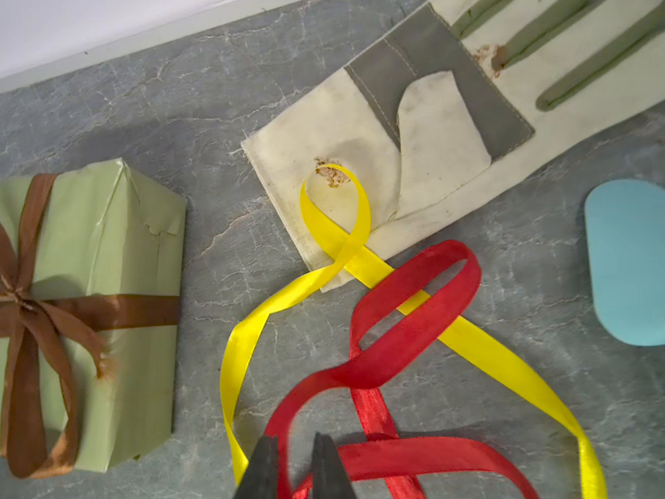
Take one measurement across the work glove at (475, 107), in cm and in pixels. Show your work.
Physical size ≈ 13.8 cm
Endpoints: (418, 8), (519, 182)
Apparent size = sqrt((519 - 418)^2 + (182 - 8)^2) = 201 px
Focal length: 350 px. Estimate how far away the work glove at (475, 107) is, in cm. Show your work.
Depth = focal length * physical size / apparent size = 350 * 13.8 / 201 = 24.0 cm
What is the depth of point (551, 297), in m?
0.21
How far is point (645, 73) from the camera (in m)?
0.20
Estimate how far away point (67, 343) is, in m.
0.21
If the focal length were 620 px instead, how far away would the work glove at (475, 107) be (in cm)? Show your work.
Depth = focal length * physical size / apparent size = 620 * 13.8 / 201 = 42.6 cm
